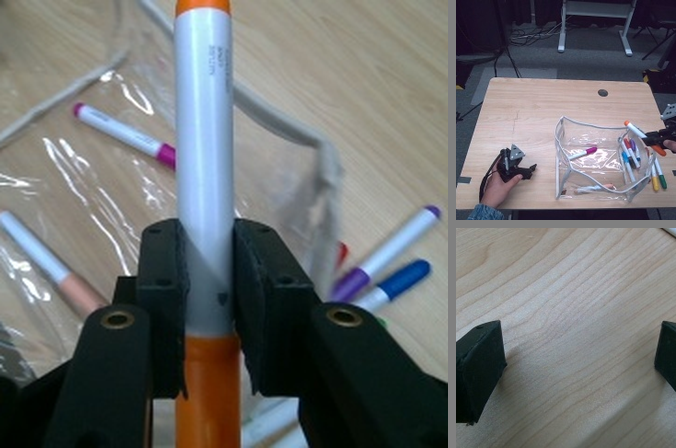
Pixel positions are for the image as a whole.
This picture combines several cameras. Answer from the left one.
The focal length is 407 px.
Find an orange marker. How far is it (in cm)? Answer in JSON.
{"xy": [204, 131], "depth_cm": 11.4}
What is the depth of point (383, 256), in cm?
32.6
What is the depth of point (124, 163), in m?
0.36
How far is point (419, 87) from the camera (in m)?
0.38
